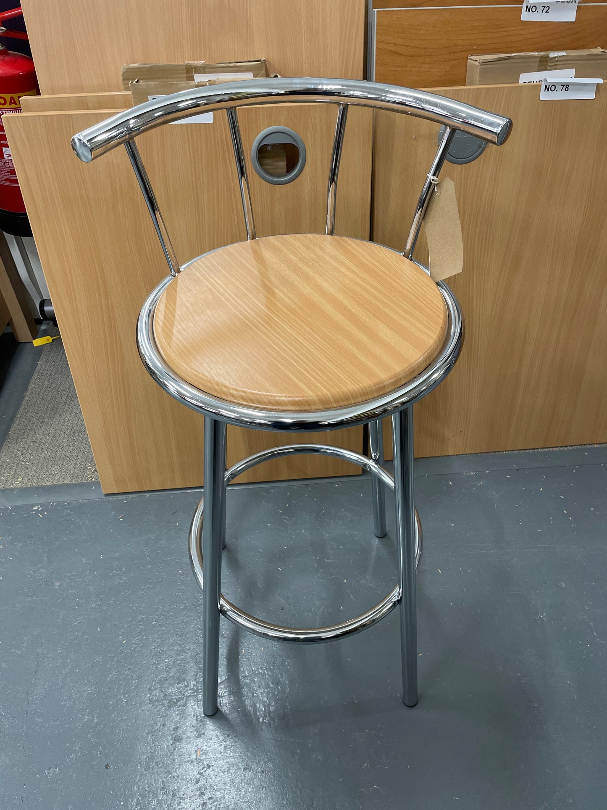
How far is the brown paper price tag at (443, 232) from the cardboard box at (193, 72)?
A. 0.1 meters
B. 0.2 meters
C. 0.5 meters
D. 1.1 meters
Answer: C.
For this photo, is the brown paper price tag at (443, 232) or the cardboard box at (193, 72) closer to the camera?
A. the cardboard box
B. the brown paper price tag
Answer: B.
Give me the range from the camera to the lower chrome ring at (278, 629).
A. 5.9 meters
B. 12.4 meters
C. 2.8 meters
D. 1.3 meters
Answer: D.
